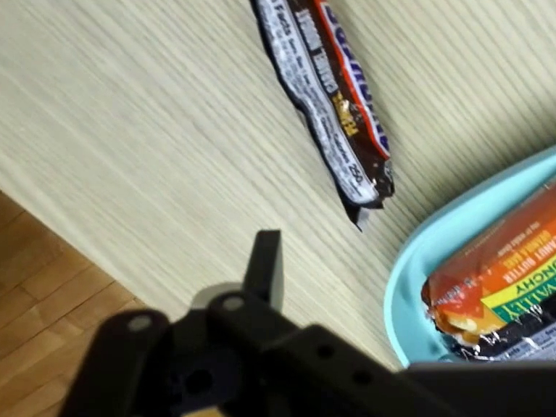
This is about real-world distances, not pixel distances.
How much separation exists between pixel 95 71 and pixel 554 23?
20.8cm

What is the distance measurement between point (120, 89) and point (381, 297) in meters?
0.174

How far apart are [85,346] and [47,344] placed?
9.1cm

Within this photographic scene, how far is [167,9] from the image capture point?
9.23 inches

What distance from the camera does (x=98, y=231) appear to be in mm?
290

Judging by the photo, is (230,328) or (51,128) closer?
(230,328)

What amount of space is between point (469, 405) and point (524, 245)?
17.7 cm

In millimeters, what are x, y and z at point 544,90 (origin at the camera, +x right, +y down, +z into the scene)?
(124, -55, 234)

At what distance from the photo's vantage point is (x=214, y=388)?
109 mm

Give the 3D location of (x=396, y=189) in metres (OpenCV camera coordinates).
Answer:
(0.060, -0.010, 0.264)

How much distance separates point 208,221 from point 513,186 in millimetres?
157

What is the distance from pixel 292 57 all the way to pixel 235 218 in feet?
0.323

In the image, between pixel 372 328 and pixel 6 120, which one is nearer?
pixel 6 120

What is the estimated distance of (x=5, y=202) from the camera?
1157 millimetres

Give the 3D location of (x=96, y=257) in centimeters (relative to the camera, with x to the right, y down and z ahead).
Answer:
(-9.7, 2.6, 29.9)

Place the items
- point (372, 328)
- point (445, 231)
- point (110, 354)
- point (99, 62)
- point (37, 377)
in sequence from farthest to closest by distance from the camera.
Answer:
point (37, 377)
point (372, 328)
point (445, 231)
point (99, 62)
point (110, 354)

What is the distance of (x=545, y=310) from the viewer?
25.3 centimetres

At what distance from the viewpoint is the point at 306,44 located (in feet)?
0.693

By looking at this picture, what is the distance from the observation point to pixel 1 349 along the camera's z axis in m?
1.358

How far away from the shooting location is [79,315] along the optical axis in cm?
128.4

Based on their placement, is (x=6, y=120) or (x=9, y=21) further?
(x=6, y=120)

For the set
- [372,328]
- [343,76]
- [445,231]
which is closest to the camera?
[343,76]

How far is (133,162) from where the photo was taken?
27.0cm
